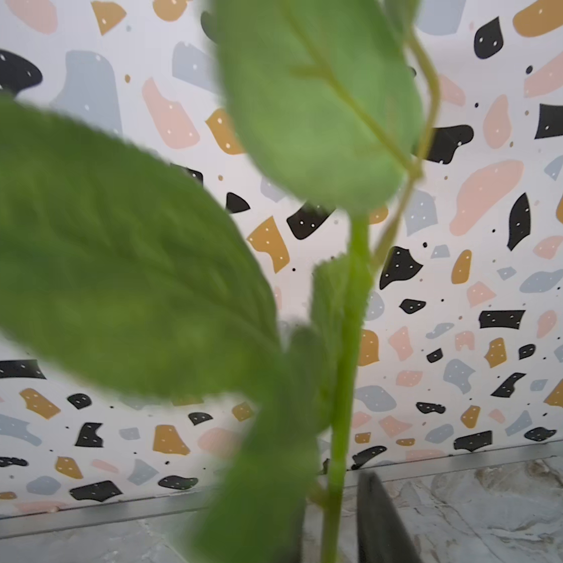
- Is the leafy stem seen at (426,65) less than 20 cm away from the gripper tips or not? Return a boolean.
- false
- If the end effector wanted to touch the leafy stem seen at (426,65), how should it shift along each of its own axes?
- right by 6.7 cm, then up by 12.0 cm, then forward by 22.8 cm
